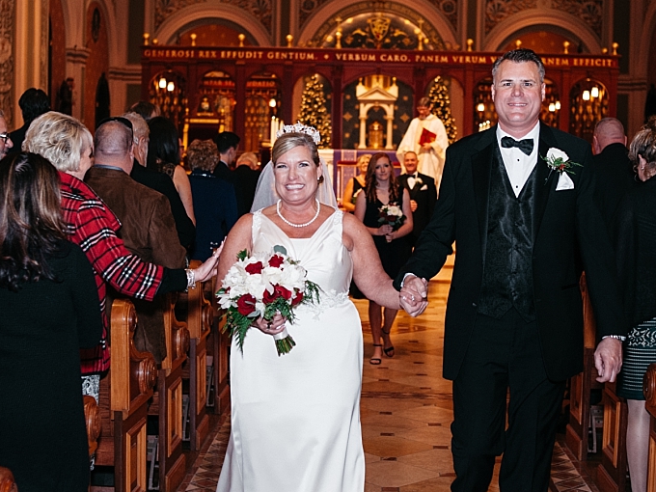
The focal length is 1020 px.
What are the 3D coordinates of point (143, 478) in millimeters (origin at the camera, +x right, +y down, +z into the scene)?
(-924, 1160, 5144)

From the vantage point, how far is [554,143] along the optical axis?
4095mm

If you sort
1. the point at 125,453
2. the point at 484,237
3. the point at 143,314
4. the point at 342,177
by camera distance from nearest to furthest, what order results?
the point at 484,237, the point at 125,453, the point at 143,314, the point at 342,177

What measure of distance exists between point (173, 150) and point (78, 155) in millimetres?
3008

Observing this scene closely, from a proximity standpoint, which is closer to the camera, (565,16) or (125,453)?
(125,453)

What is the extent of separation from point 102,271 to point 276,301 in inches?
29.0

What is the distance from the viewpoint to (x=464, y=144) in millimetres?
4228

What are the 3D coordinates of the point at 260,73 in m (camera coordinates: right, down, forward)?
(-1.33, -3.42, 20.24)

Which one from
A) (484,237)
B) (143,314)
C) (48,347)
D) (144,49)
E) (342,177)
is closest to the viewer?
(48,347)

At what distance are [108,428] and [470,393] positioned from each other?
184cm

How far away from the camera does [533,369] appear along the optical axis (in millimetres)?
4008

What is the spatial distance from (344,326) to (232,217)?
3.86 meters

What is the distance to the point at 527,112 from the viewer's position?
13.2ft

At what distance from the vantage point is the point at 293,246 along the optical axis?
4.27 m

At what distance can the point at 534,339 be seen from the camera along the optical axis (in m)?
4.00

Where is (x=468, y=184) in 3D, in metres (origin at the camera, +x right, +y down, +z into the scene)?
(0.57, -0.25, 4.16)

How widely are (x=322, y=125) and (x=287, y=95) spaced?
37.5 inches

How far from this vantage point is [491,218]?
4.09 metres

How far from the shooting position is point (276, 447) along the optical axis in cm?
414

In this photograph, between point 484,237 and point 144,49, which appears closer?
point 484,237

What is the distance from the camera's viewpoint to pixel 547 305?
3.96 metres

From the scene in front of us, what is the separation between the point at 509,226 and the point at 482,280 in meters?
0.24

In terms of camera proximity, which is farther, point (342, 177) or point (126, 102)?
point (126, 102)
